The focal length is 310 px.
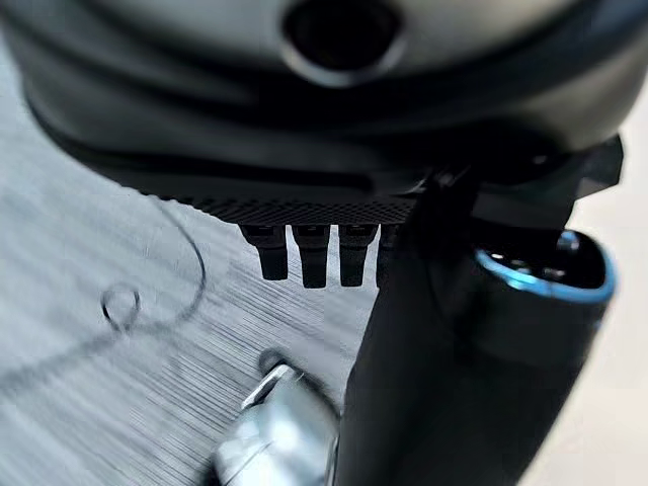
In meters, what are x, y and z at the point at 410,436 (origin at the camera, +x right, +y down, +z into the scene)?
(0.016, 0.040, 0.068)

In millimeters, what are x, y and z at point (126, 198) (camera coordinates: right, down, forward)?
(-540, -142, 780)

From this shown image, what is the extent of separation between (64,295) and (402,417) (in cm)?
92.7

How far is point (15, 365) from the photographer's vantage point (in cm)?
68.6

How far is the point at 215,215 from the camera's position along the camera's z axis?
8.8cm

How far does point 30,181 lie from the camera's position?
794 millimetres

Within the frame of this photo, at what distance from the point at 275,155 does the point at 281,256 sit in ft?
0.32

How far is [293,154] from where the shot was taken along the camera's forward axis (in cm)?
6.0

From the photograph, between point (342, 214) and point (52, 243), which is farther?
point (52, 243)

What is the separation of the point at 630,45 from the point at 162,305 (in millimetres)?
809

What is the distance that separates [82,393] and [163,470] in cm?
24.9

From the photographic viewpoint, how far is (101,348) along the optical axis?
68.7cm

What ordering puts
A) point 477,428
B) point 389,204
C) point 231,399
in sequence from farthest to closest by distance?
1. point 231,399
2. point 389,204
3. point 477,428

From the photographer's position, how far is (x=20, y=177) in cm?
79.6

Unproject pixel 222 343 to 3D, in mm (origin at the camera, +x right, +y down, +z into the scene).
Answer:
(-257, 196, 677)

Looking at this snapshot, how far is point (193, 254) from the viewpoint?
736 millimetres

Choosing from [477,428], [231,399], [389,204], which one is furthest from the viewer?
[231,399]

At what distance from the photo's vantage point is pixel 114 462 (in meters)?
0.64

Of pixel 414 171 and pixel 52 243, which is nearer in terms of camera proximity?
pixel 414 171

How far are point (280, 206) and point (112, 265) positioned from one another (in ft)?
2.74

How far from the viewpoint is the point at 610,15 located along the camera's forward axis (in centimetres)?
4.5

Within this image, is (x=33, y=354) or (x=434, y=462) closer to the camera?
(x=434, y=462)

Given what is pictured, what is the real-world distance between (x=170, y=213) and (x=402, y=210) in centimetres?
81.5
